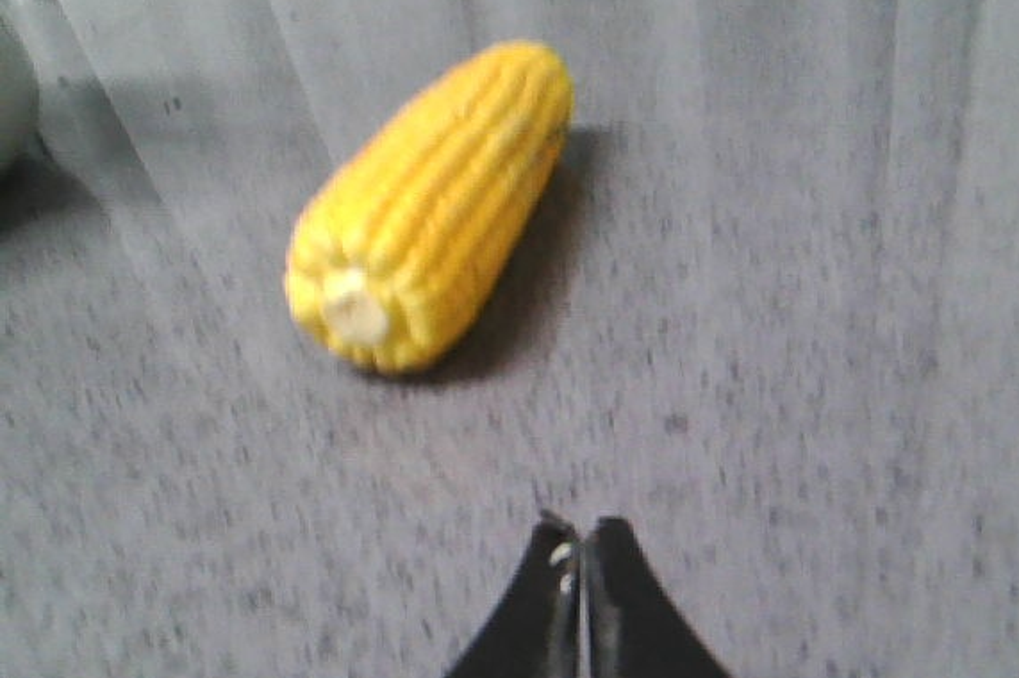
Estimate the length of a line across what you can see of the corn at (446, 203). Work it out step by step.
True span ≈ 4.9 cm
Edges: (357, 154), (515, 241)
Span in the image = √((515 − 357)² + (241 − 154)²) = 180 px
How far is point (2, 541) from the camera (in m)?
0.203
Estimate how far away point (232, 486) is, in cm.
20.8
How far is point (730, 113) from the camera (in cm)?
34.6
